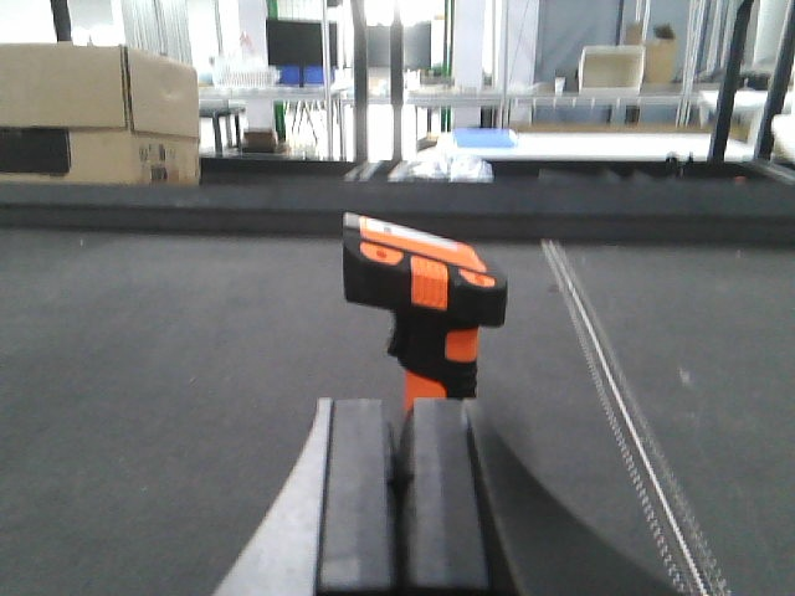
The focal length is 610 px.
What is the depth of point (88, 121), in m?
1.004
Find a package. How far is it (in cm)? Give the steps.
Location: (90, 114)
Endpoints: (99, 47), (99, 183)
Size in pixels = 183 - 47 = 136 px
Actual size ≈ 21.7 cm
Depth = focal length × actual size / size in pixels = 610 × 21.7 / 136 = 97.3 cm
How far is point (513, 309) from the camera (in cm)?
70.7
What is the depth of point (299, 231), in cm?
100.9
